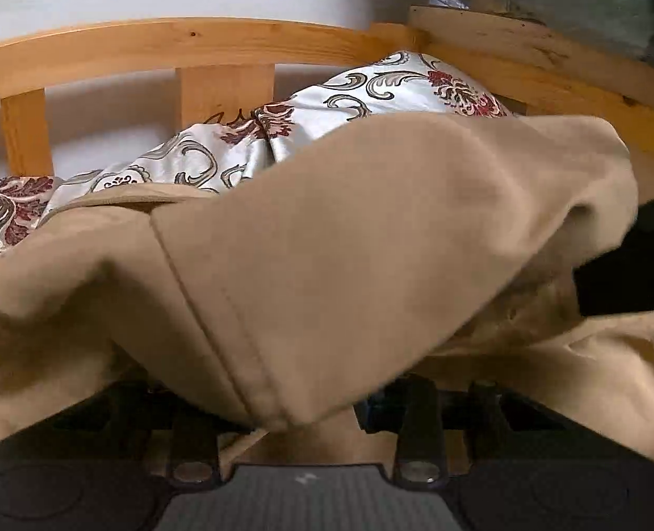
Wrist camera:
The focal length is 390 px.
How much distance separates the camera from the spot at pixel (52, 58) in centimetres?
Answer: Approx. 25.7 centimeters.
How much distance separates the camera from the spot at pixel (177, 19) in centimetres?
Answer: Approx. 32.2 centimeters.
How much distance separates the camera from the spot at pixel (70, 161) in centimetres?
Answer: Approx. 33.7 centimeters.
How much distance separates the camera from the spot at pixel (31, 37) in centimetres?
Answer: Approx. 23.5 centimeters.
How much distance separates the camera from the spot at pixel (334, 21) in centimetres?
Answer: Approx. 51.9 centimeters.
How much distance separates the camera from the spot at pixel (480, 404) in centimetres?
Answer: Approx. 8.2 centimeters.
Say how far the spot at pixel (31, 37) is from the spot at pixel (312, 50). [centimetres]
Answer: Approx. 33.4 centimeters.
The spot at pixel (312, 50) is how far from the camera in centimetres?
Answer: Approx. 44.6 centimeters.
